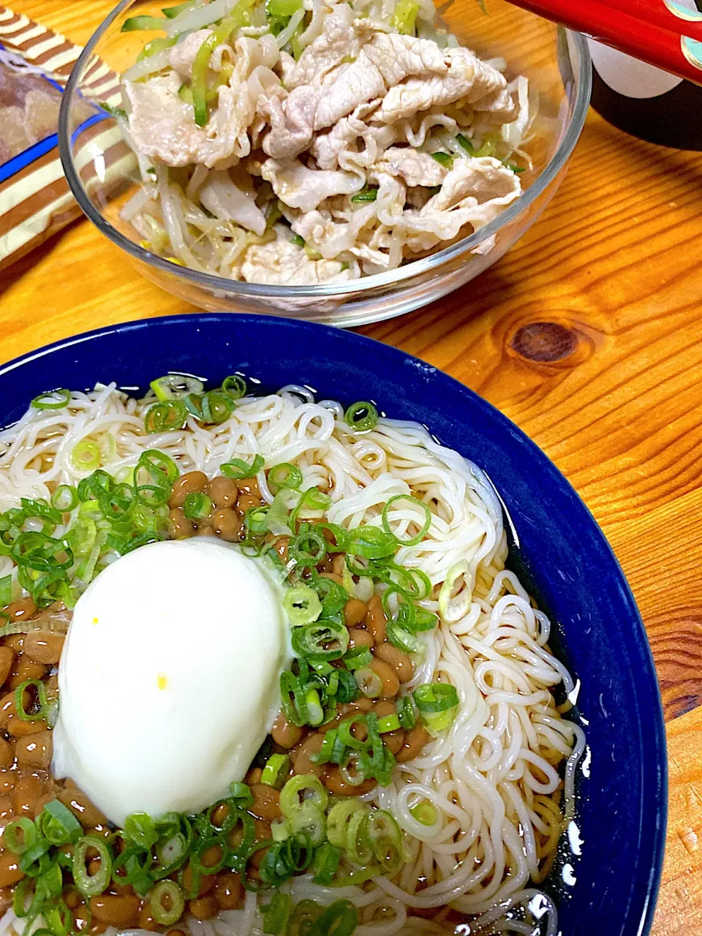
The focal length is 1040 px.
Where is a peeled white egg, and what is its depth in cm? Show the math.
Position in the image: (170, 677)
Opposite edges: (111, 820), (221, 542)
Size in the image = sqrt((221 - 111)**2 + (820 - 542)**2) = 299 px
Actual size ~ 5.8 cm
Distance = focal length * actual size / size in the image = 1040 * 5.8 / 299 = 20.2 cm
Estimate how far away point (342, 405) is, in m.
0.251
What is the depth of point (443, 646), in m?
0.226
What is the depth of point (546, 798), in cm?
21.7
